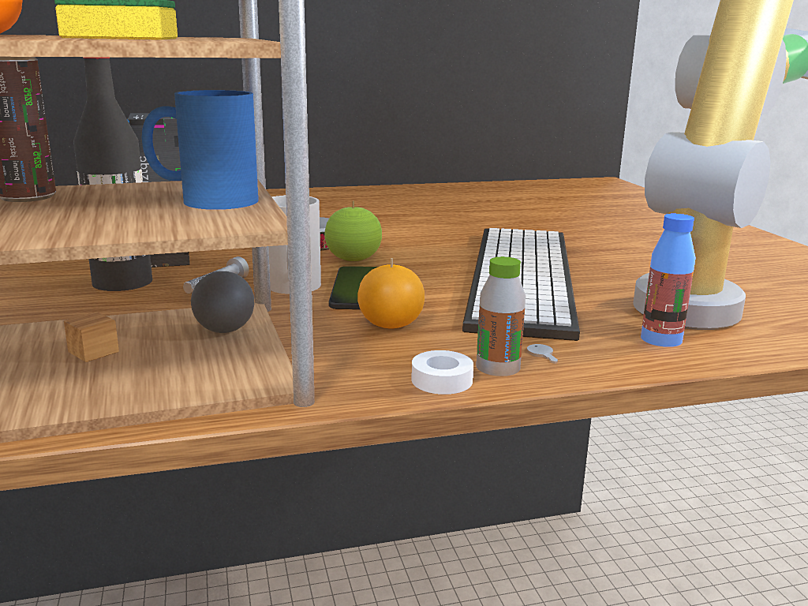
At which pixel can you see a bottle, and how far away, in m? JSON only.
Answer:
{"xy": [501, 319], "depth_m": 0.730}

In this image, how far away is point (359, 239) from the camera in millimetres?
1068

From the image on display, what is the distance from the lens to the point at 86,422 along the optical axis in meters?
0.63

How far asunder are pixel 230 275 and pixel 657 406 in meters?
0.46

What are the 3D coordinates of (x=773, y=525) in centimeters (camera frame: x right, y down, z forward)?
(102.1, 61.3, 207.9)

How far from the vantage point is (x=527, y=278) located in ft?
3.25

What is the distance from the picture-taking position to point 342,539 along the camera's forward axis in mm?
1940

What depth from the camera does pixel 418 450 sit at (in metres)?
1.91

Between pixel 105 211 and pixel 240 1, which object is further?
pixel 240 1

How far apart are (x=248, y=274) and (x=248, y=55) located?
497 millimetres

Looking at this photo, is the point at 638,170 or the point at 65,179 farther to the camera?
the point at 638,170

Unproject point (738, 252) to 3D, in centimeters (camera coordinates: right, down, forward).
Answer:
(52.8, -7.9, 118.9)

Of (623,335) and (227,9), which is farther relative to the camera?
(227,9)

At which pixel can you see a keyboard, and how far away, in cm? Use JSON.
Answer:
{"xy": [536, 279], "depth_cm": 99.8}

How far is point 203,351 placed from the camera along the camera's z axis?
769 mm

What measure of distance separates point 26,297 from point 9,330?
139 mm

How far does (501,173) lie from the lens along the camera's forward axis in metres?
1.71

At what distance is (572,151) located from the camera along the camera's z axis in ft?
5.71

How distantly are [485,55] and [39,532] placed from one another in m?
1.46
